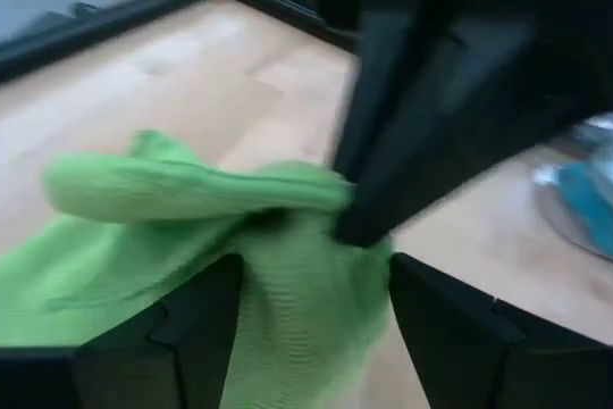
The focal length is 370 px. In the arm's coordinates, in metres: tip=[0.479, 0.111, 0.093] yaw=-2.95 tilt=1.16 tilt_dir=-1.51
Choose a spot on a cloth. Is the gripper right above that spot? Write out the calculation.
Cloth: at (158, 209)
Going straight down, the gripper lands at: (317, 271)
Gap right in the image: about -0.047 m
Gap up in the image: about 0.000 m
Image right, in the arm's axes = (cos(yaw), sin(yaw)) = (cos(-2.95), sin(-2.95)) = (-0.982, -0.190)
Image up, in the arm's axes = (-sin(yaw), cos(yaw)) = (0.190, -0.982)
Move = gap right * image right + gap up * image up = -0.047 * (-0.982, -0.190) + 0.000 * (0.190, -0.982) = (0.046, 0.009) m
Target = tip + move = (0.479, 0.111) + (0.046, 0.009) = (0.525, 0.120) m
Length of the move = sqrt(0.046^2 + 0.009^2) = 0.047 m
Lined up (within 0.02 m)? 0.047 >= 0.02, so no
